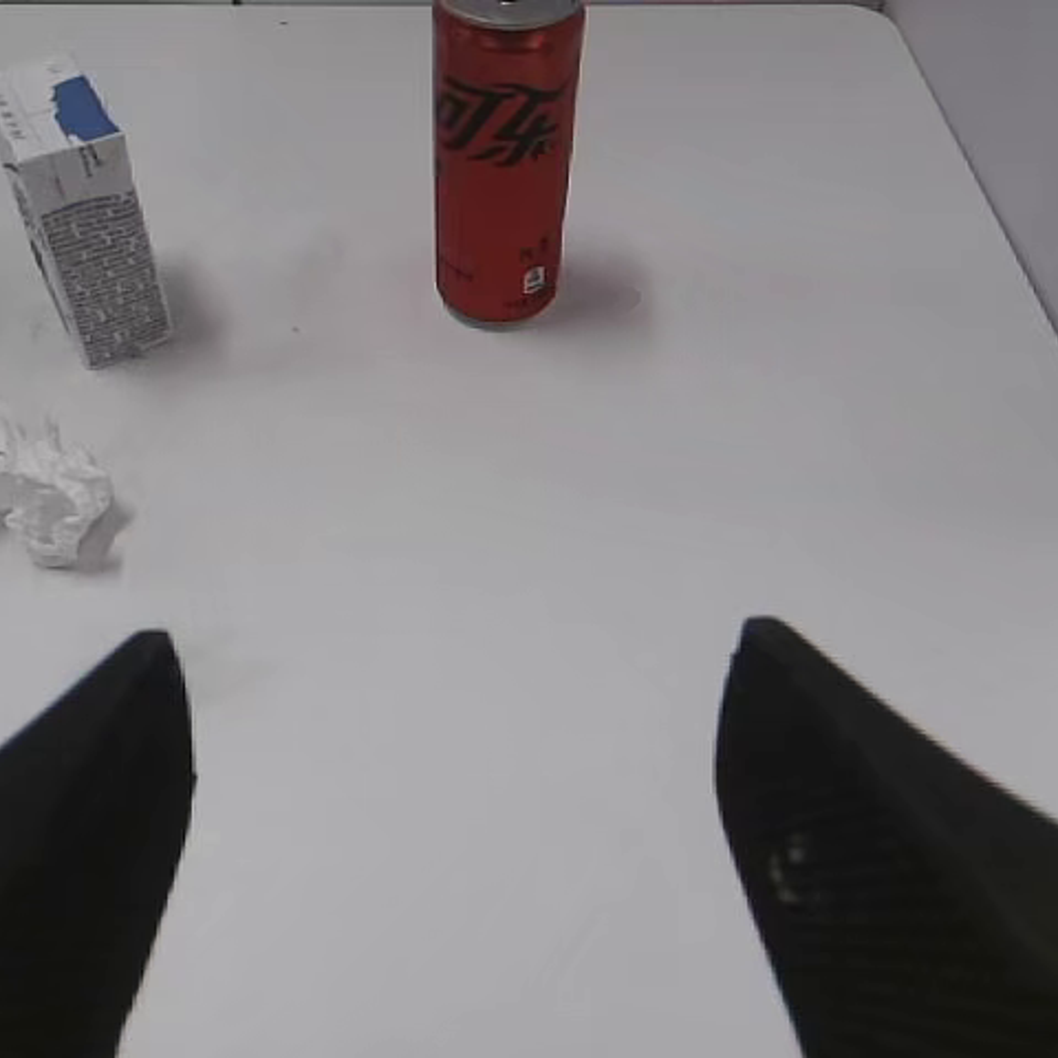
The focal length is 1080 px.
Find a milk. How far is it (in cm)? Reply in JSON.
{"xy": [78, 208], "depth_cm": 40.4}
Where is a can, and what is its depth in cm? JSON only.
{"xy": [508, 159], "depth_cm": 41.0}
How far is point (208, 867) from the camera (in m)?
0.33
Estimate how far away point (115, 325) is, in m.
0.45
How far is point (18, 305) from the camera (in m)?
0.48
